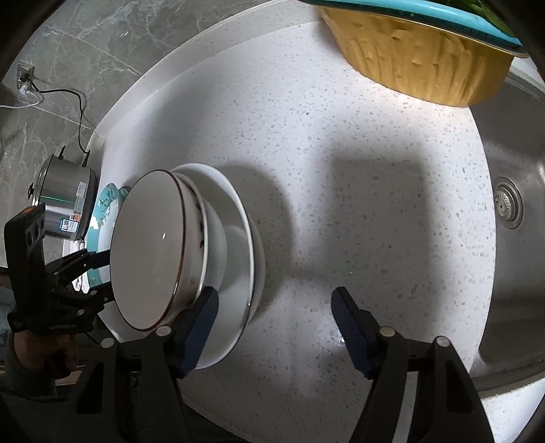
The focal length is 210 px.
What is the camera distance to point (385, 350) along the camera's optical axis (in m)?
0.061

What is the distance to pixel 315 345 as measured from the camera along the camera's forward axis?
0.470 ft

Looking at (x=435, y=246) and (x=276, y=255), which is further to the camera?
(x=276, y=255)

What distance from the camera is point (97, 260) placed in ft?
0.621

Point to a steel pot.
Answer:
(65, 201)

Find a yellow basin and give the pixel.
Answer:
(426, 51)

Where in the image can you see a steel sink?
[511, 204]

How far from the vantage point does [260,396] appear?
0.155m

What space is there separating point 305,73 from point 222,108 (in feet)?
0.378

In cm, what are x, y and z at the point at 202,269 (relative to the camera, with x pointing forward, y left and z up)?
(10.3, 3.6, -1.8)

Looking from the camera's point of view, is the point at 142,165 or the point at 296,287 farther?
the point at 142,165

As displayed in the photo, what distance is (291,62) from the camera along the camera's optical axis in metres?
0.196

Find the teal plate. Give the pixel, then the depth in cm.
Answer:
(106, 204), 30.0 cm

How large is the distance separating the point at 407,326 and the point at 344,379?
6.4cm

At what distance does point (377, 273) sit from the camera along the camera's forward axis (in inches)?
5.21

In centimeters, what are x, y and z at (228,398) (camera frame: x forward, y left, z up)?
(16.9, 4.7, -17.7)

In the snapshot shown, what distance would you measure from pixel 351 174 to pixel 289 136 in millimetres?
71

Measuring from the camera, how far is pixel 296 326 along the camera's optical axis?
0.153 meters

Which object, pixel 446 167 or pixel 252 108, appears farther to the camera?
pixel 252 108

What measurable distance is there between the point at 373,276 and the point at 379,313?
0.091ft

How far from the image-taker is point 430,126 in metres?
0.122
